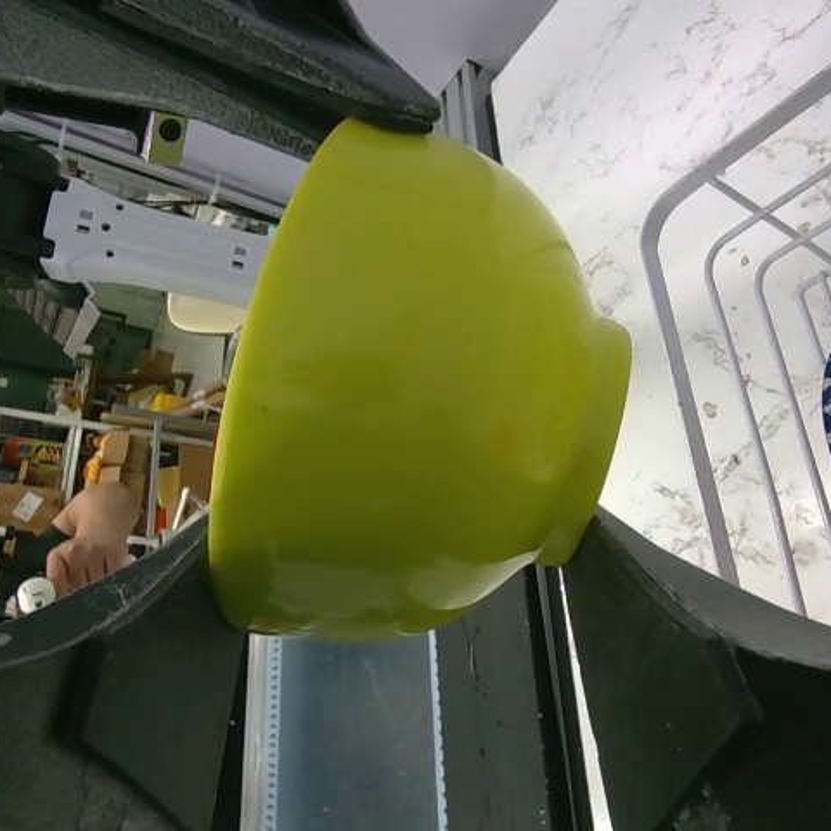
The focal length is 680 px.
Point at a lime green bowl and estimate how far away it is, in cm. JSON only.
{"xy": [430, 380], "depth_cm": 10.0}
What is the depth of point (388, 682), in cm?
61.6
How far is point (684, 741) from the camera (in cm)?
7.5
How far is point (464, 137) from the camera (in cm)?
67.8
